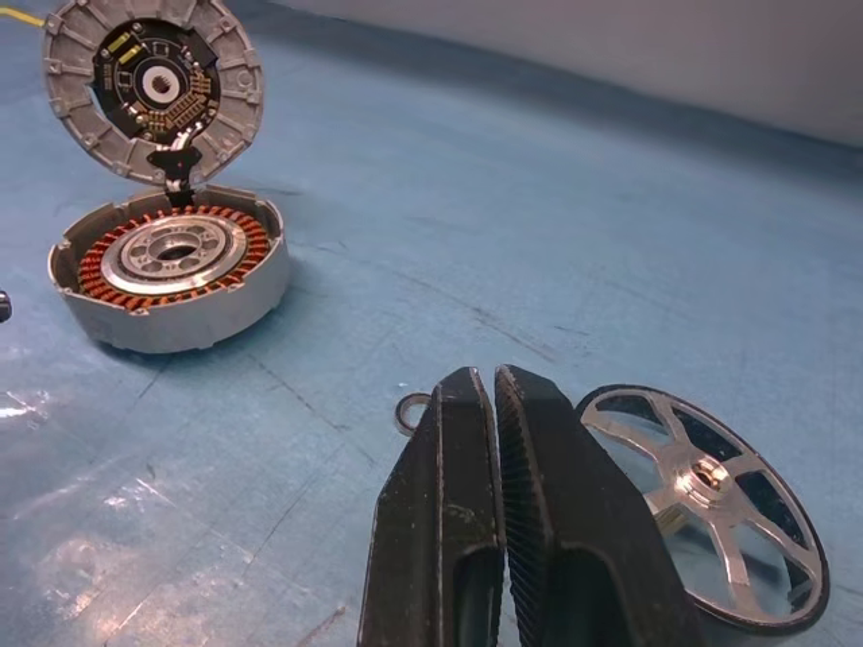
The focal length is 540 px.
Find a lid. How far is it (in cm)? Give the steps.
Pixel: (144, 74)
Endpoints: (49, 93), (262, 93)
Size in pixels = 262 - 49 = 213 px
Actual size ~ 9.6 cm
Distance from the camera = focal length * actual size / size in pixels = 540 * 9.6 / 213 = 24.3 cm
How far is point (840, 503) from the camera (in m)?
0.199
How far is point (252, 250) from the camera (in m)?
0.244
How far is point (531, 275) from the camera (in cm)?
28.6
